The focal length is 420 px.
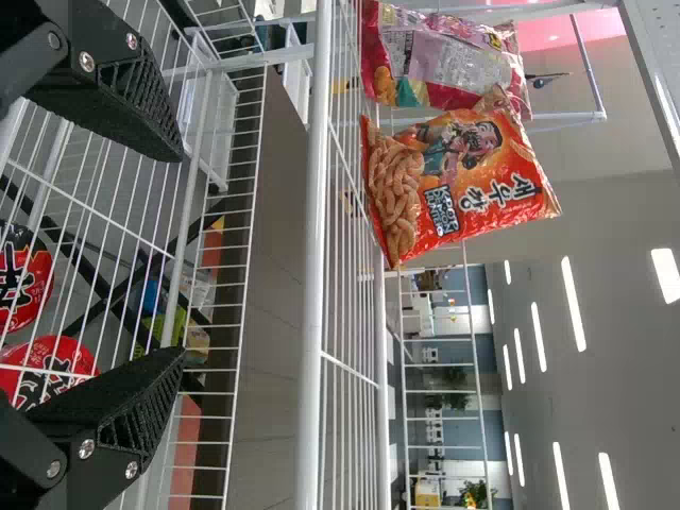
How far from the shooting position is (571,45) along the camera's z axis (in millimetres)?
1769

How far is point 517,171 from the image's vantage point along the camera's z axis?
0.468m

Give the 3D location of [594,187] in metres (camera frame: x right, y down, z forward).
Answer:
(0.919, -0.240, 1.530)

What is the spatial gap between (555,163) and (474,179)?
1.311 m

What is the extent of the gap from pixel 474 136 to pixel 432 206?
97 millimetres

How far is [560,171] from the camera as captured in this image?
155.1 cm

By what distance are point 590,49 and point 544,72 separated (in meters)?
0.208

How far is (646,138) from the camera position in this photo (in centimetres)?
151.4

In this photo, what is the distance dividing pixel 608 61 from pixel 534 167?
1639 millimetres

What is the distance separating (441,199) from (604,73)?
1.674 meters

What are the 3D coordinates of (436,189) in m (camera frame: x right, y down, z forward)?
(0.100, -0.069, 0.458)

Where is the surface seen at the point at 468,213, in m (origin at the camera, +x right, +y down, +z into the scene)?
(0.134, -0.043, 0.457)

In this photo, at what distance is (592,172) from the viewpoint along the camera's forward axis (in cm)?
151.6

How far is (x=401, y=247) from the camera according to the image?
0.444 metres

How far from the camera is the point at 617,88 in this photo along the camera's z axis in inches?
63.96

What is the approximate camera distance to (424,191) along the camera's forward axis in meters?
0.457

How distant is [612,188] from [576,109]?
354 mm

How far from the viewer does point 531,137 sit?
64.66 inches
